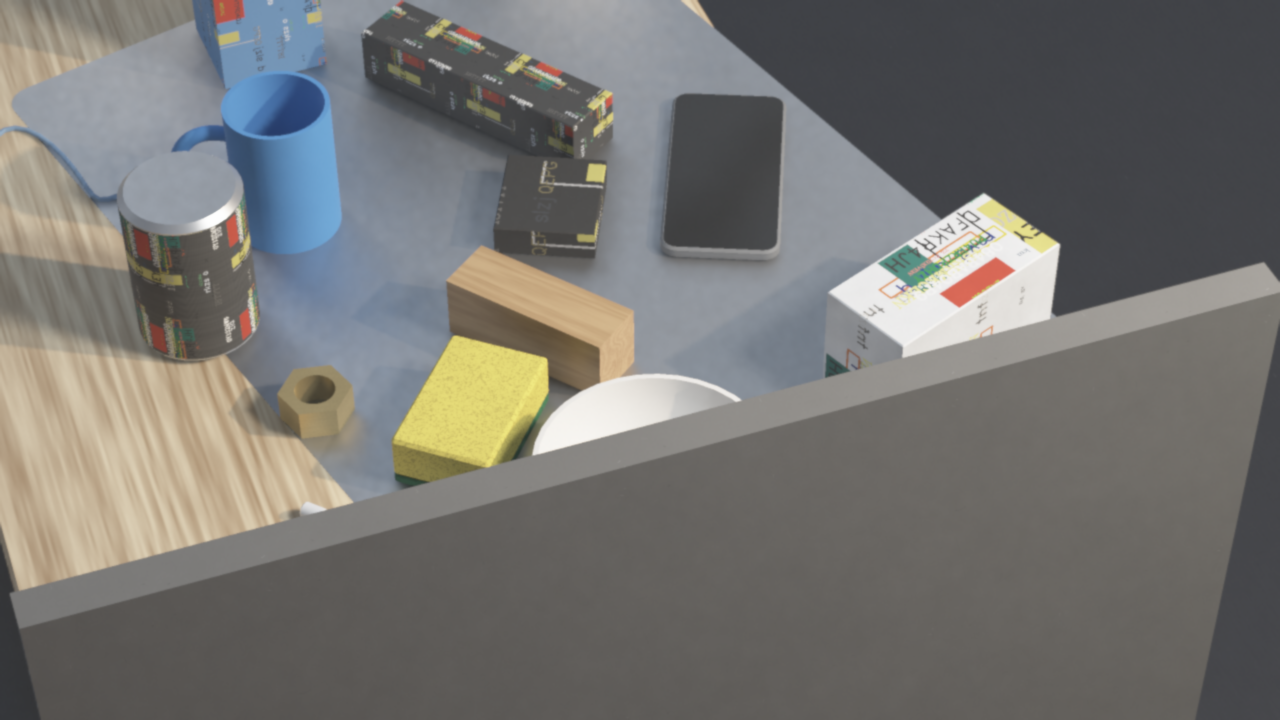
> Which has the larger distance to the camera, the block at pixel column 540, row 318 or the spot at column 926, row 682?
The block at pixel column 540, row 318.
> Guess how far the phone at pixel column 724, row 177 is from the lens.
183 centimeters.
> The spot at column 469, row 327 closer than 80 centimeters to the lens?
No.
